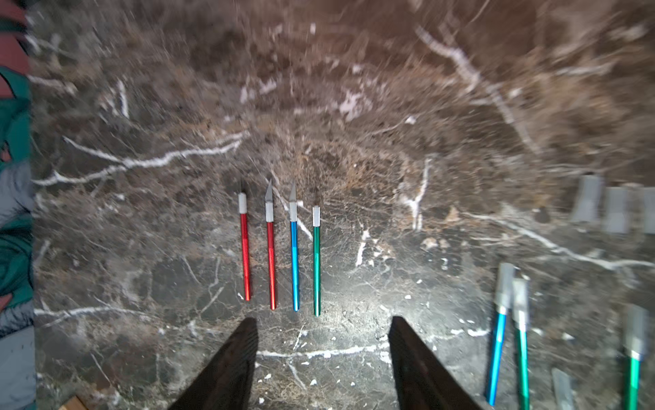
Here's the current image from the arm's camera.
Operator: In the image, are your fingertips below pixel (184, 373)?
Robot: no
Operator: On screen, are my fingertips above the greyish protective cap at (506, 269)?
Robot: no
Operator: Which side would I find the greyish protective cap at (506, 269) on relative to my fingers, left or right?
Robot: right
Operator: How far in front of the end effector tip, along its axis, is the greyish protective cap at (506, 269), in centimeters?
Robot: about 11.2cm
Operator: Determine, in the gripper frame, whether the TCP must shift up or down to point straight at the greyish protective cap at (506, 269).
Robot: down
